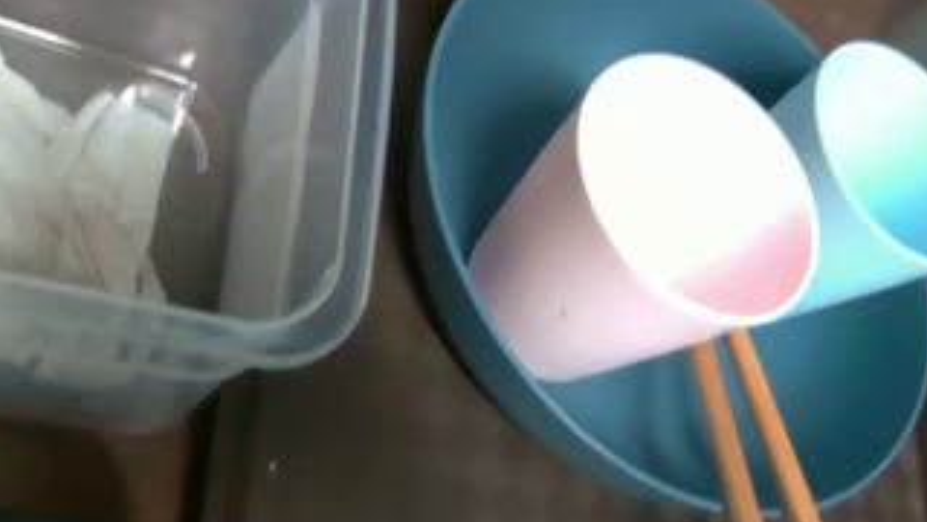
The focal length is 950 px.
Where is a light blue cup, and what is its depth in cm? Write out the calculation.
Position in the image: (873, 123)
Endpoints: (872, 43), (897, 285)
Apparent size = √((897 − 872)² + (285 − 43)²) = 243 px
Physical size ≈ 7.9 cm
Depth = focal length × physical size / apparent size = 950 × 7.9 / 243 = 30.9 cm
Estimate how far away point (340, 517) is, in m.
0.264
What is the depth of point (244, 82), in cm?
27.3
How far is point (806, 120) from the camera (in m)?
0.275
